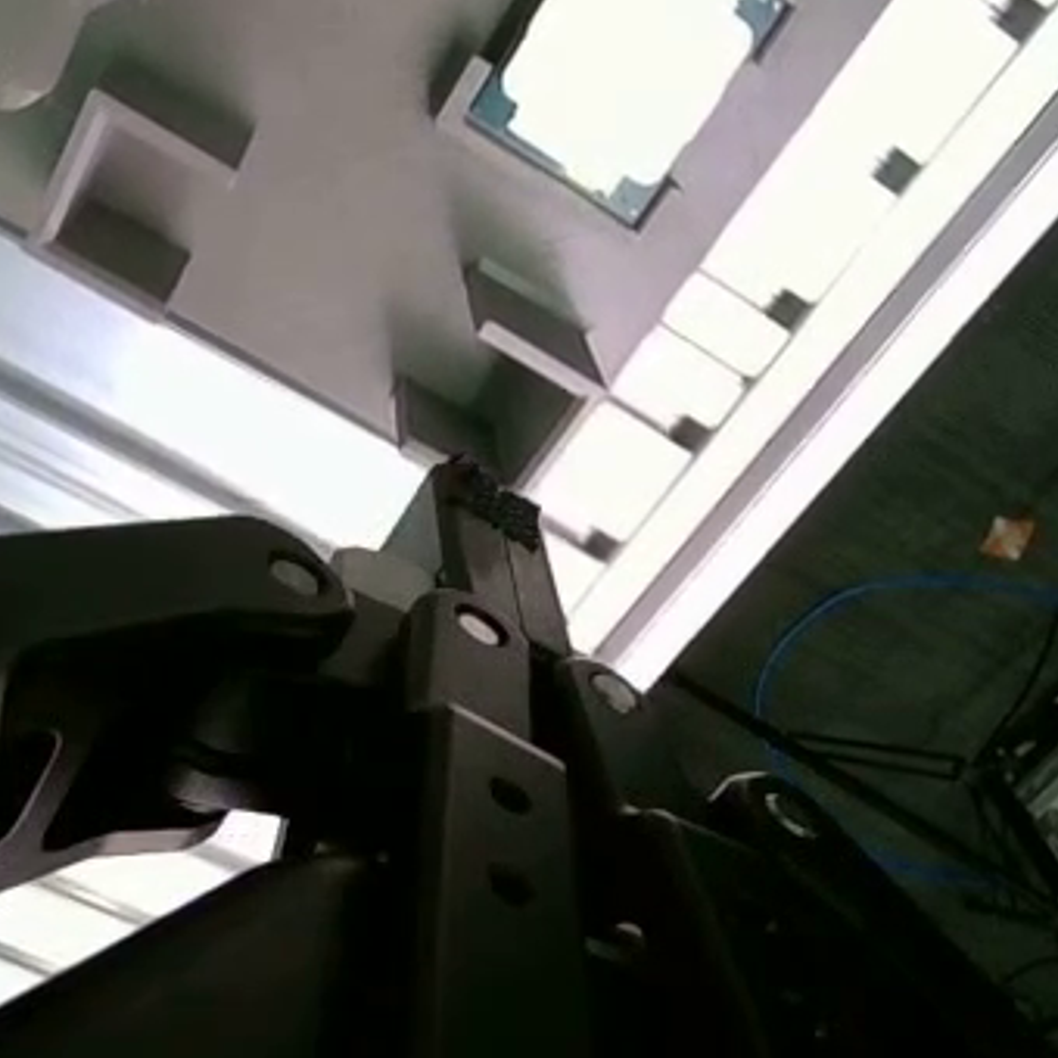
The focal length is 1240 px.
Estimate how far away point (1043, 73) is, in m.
0.280
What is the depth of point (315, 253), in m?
0.296
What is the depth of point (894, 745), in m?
1.401
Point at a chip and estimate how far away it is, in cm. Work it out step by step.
Pixel: (636, 38)
Endpoints: (539, 0), (711, 112)
Apparent span = √((711 − 539)² + (112 − 0)²) = 205 px
True span ≈ 4.4 cm
Distance from the camera = focal length × true span / apparent span = 1240 × 4.4 / 205 = 26.6 cm
